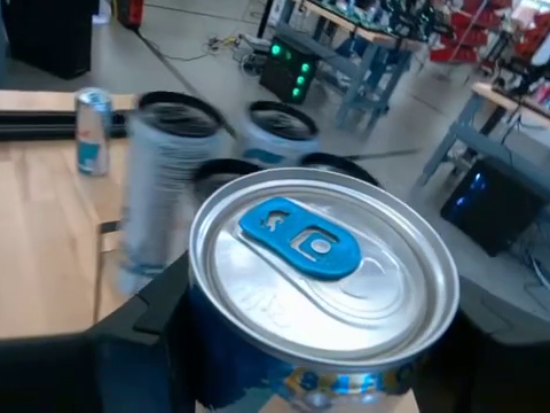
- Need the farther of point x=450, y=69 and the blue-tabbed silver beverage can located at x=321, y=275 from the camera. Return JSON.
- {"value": "point x=450, y=69"}
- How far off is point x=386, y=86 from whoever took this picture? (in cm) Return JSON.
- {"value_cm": 363.2}
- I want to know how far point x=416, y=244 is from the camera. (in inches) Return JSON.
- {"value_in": 3.5}
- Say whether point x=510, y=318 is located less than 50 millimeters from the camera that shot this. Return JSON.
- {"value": false}
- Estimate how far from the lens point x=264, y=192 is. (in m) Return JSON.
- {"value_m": 0.094}
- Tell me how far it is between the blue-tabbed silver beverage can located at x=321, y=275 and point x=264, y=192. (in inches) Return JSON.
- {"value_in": 1.1}
